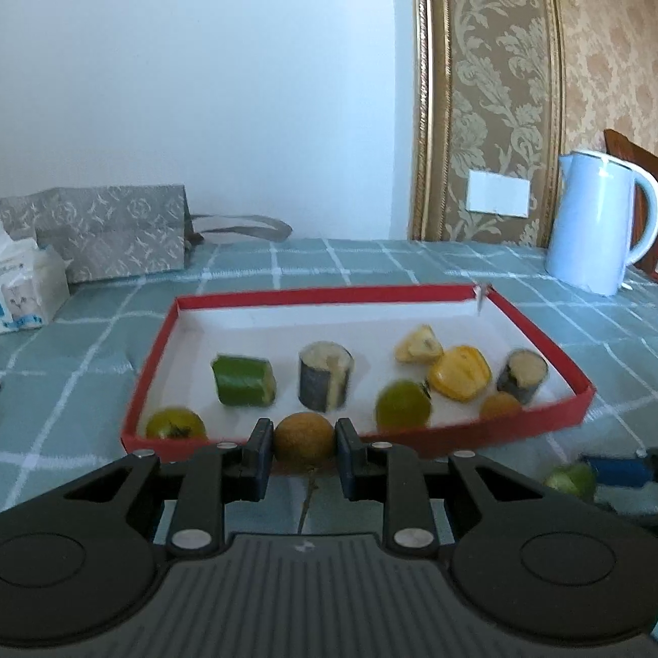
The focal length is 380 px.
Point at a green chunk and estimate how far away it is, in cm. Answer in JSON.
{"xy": [244, 380], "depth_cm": 24.1}
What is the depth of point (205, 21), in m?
0.56
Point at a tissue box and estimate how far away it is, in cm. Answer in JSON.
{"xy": [18, 293], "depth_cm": 33.1}
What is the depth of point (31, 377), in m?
0.28
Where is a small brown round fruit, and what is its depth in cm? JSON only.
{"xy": [305, 435], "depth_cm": 13.5}
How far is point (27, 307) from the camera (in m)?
0.34
